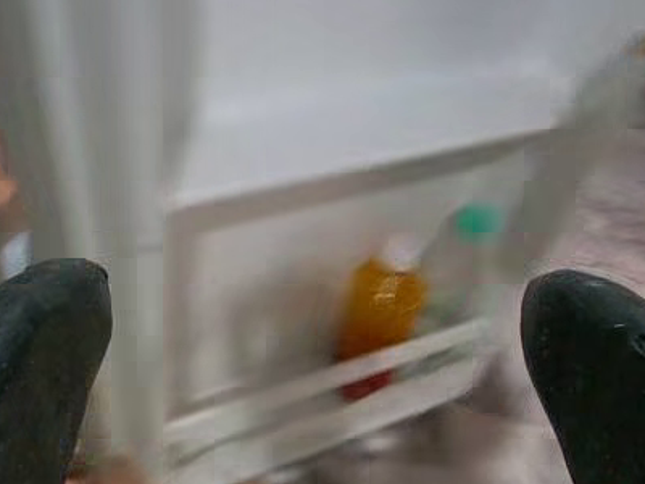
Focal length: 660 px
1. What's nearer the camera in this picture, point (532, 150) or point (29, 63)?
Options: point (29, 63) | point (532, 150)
point (29, 63)
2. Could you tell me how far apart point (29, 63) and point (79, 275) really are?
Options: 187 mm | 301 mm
187 mm
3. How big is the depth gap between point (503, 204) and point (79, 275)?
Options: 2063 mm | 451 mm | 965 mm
451 mm
